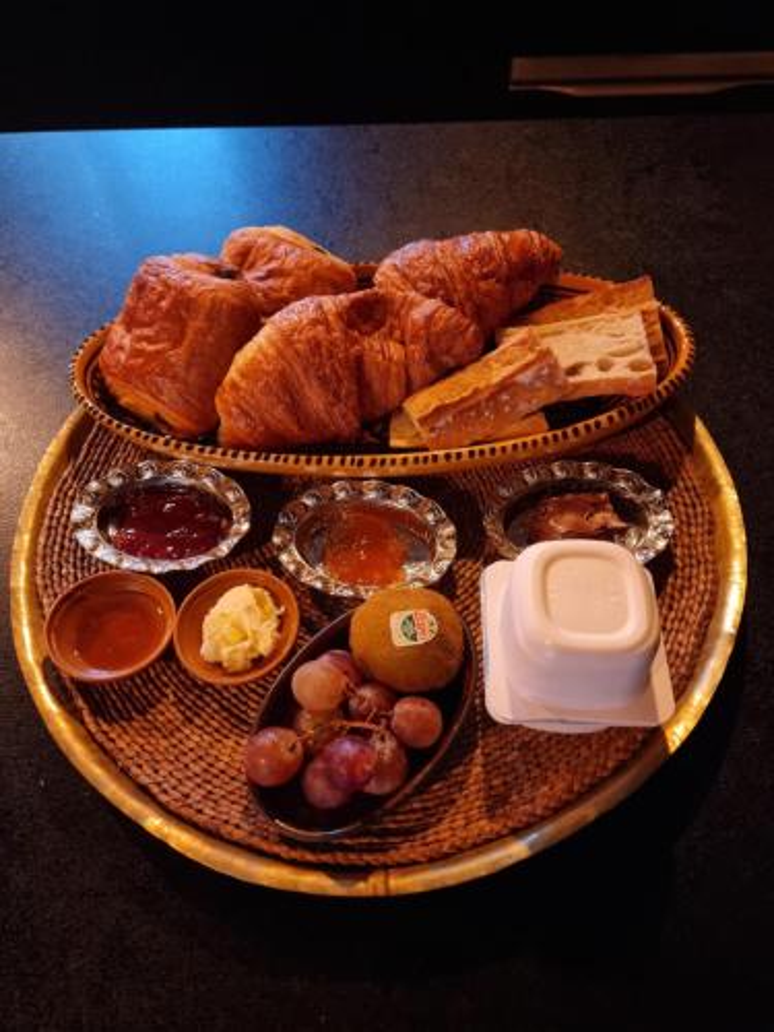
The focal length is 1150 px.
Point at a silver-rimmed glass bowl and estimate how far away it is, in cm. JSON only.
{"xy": [581, 479], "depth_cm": 63.7}
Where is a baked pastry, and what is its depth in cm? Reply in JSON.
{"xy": [339, 366], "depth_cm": 61.6}
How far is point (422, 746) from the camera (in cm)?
51.9
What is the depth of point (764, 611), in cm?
61.1
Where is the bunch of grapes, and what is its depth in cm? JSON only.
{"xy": [343, 735], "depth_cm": 52.1}
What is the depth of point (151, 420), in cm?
65.1
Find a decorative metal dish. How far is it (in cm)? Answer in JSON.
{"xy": [380, 455], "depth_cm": 61.8}
